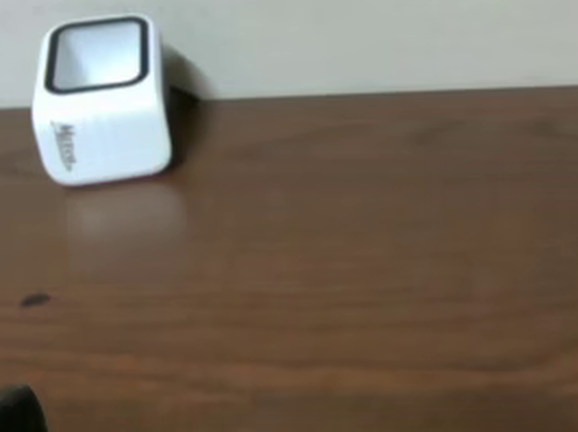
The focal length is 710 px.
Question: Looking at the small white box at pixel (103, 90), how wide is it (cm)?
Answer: roughly 8.7 centimetres

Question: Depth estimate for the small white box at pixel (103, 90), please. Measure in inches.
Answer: The small white box at pixel (103, 90) sits about 18.7 inches away.

